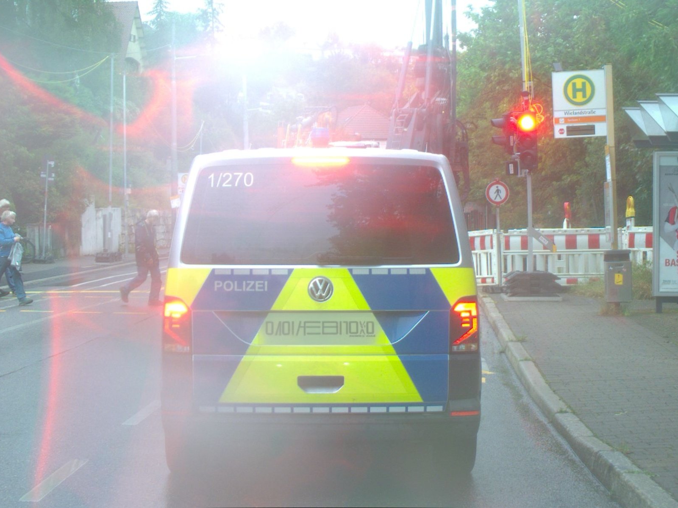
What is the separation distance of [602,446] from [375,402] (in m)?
2.13

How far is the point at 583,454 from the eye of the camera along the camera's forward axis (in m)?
9.54

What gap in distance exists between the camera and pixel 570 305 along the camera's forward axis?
2215 cm

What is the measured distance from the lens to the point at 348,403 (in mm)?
7886

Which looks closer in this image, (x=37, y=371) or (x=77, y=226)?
(x=37, y=371)

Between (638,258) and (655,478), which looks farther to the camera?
(638,258)

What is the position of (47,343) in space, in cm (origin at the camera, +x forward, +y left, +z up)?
(1707, 343, -105)

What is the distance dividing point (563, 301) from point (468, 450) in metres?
15.4

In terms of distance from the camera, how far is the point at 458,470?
7.90 metres

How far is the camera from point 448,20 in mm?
58689

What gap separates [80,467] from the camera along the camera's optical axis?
29.4 feet

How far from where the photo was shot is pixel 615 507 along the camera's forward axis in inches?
316

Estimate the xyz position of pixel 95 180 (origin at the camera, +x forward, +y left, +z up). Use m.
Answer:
(45.62, 7.67, 2.30)

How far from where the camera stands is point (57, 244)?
142ft

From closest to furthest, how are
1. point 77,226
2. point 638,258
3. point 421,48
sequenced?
point 638,258
point 77,226
point 421,48

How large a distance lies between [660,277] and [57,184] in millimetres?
24639

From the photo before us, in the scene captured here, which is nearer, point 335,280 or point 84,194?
point 335,280

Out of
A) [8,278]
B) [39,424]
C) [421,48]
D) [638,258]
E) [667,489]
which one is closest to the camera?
[667,489]

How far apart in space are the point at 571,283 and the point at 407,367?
1743 cm

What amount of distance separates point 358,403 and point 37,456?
2.62m

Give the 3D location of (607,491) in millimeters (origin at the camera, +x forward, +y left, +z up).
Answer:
(8267, -1522, -1341)

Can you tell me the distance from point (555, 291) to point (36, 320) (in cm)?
817

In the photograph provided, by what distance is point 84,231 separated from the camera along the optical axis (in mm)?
46195
